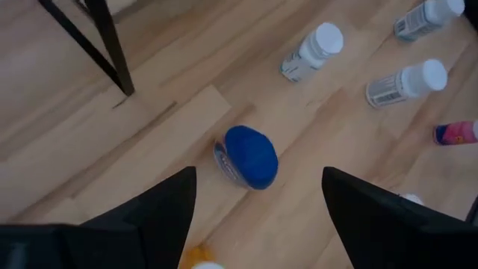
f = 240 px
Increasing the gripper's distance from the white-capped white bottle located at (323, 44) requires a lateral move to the left.
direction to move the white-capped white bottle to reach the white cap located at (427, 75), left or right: right
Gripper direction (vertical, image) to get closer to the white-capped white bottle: up.
